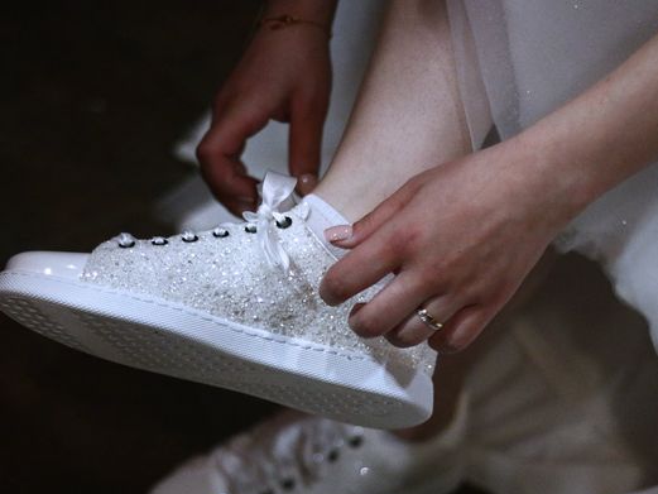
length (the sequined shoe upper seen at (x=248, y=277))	197 mm.
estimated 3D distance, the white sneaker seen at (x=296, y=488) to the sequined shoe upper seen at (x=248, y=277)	332 mm.
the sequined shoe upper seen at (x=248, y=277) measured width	86 mm.
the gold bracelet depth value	1143 mm.
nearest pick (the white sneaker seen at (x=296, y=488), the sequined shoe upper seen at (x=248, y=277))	The sequined shoe upper.
